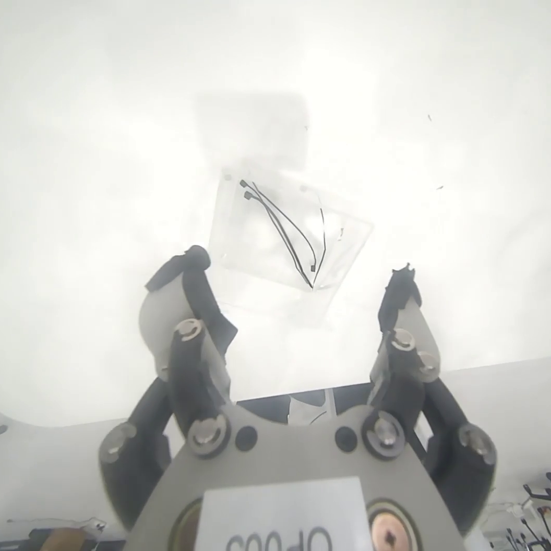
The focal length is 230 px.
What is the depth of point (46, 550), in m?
2.463
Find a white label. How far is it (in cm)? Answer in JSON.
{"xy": [311, 515], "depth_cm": 4.7}
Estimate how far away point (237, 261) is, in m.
0.197
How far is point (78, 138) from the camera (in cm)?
14.7
